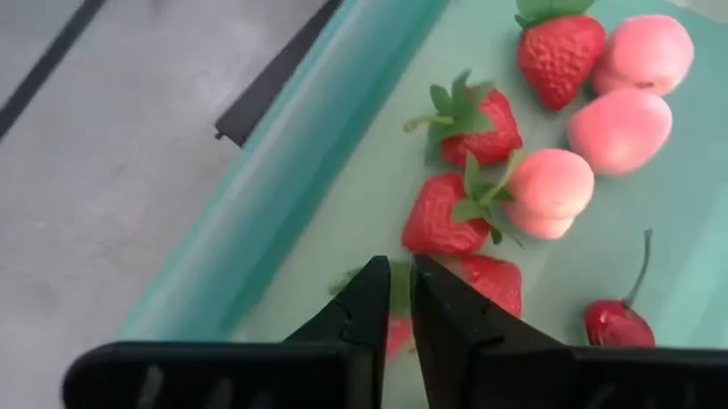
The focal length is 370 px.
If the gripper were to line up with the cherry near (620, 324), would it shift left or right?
Right for the cherry near (620, 324).
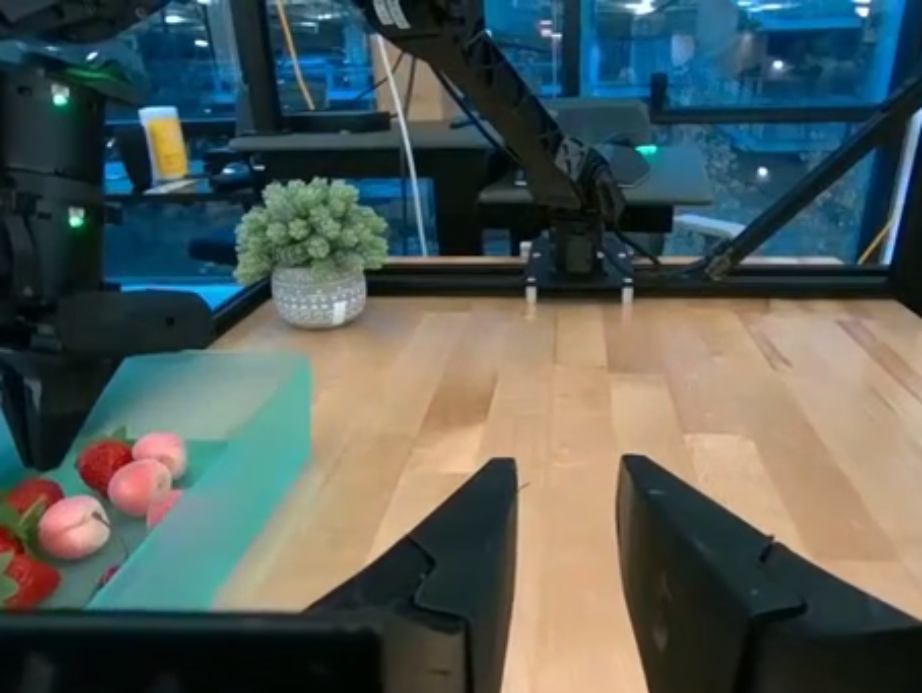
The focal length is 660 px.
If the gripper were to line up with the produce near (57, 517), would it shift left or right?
Left for the produce near (57, 517).
